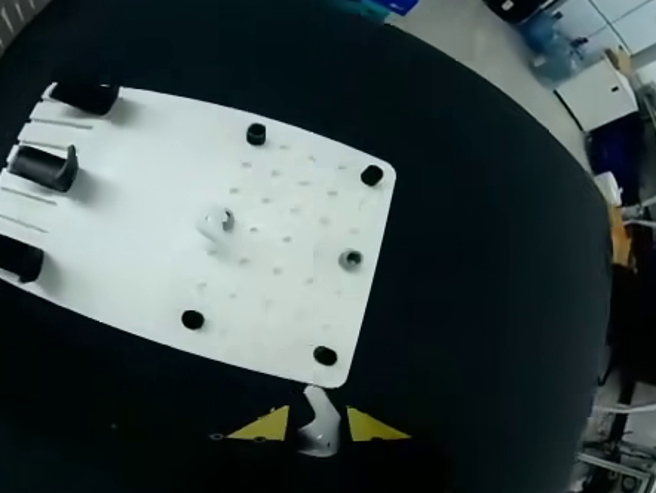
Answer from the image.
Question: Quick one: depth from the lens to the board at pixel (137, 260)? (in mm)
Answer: 162 millimeters

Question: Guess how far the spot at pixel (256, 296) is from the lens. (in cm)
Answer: 17.8 centimeters

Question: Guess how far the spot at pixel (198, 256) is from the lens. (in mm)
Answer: 173 millimeters

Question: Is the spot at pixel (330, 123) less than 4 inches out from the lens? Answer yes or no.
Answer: No

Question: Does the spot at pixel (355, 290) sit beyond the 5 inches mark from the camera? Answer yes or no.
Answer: Yes

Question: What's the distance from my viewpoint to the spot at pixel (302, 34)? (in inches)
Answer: 9.2 inches

